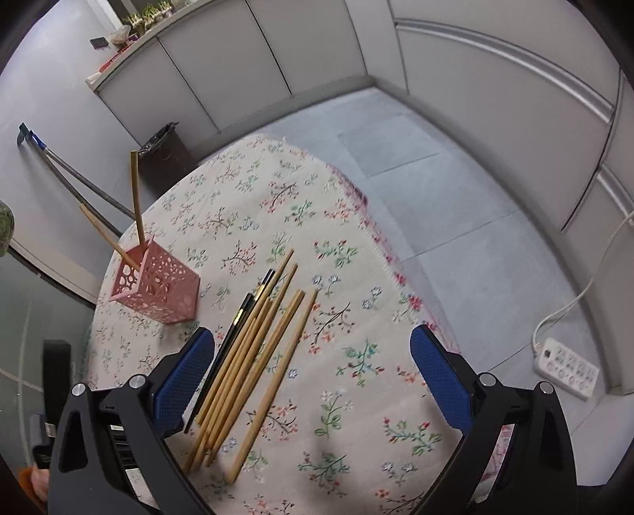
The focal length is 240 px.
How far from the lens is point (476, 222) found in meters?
0.506

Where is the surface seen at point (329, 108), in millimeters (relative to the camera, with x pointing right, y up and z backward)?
(80, 743, -1013)

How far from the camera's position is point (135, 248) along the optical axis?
0.845ft

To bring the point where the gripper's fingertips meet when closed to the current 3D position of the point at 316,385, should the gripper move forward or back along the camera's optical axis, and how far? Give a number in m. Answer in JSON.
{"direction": "forward", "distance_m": 0.078}

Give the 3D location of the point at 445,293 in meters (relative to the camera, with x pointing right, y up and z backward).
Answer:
(0.280, -0.067, -0.460)

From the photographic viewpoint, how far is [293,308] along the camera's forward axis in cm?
25.1

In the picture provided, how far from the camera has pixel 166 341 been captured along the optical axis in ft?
0.959

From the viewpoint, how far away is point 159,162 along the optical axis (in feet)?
2.773

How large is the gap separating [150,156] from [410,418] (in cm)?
116.0

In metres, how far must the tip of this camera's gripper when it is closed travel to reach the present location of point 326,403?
0.114

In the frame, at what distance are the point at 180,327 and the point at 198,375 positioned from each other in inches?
9.97

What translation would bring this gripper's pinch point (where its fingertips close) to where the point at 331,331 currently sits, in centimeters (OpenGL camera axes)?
(1.6, -3.1, -10.2)

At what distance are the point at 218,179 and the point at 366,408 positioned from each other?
0.446m

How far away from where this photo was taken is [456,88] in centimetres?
46.6

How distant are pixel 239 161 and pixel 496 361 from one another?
0.650 m

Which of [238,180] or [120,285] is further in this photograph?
[238,180]

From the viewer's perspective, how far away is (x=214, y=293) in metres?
0.303

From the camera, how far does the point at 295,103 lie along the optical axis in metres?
1.045

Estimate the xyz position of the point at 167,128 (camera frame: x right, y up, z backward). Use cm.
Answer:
(-69.7, 63.8, -88.2)

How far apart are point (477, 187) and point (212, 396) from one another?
29.53 inches

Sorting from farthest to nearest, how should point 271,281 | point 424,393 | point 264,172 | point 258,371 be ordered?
point 264,172 > point 271,281 > point 258,371 > point 424,393

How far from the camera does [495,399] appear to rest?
0.052 metres

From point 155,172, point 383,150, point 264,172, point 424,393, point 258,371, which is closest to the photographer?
point 424,393

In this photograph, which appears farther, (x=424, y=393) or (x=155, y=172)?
(x=155, y=172)

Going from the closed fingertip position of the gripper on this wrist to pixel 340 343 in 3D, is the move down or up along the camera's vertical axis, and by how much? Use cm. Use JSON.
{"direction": "down", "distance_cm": 4.0}

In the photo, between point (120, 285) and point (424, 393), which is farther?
point (120, 285)

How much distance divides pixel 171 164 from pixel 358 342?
3.537 ft
